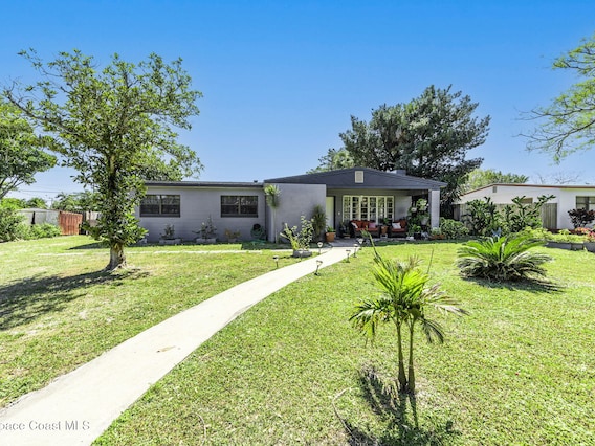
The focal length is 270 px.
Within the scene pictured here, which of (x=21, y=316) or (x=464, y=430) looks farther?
(x=21, y=316)

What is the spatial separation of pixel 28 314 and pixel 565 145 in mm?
15553

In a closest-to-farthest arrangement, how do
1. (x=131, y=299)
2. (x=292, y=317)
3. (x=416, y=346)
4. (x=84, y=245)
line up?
1. (x=416, y=346)
2. (x=292, y=317)
3. (x=131, y=299)
4. (x=84, y=245)

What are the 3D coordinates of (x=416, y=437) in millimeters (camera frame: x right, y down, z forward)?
(842, 1527, 2000)

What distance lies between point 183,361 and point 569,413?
135 inches

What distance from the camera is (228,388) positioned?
2.48 metres

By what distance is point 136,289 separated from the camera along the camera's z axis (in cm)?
566

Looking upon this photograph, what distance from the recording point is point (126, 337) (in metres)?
3.50

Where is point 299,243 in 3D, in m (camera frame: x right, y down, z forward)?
(0.03, 0.76, 10.21)

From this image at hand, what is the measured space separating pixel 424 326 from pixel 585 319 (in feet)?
11.6

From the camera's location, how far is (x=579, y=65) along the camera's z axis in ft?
30.0

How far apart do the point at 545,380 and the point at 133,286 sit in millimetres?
6736

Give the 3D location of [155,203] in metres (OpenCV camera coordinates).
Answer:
(-7.09, -0.96, 13.31)

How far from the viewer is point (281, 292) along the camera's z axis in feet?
17.6

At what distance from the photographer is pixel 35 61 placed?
19.3ft

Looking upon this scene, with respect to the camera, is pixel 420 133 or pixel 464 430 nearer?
pixel 464 430

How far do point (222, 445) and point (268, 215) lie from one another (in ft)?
38.8

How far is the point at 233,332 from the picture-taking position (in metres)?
3.62

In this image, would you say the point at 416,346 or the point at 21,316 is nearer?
the point at 416,346

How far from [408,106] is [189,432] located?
24118 millimetres

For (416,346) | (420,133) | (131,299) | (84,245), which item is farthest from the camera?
(420,133)

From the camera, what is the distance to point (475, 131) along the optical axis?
65.6ft

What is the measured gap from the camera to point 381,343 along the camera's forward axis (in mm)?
3352
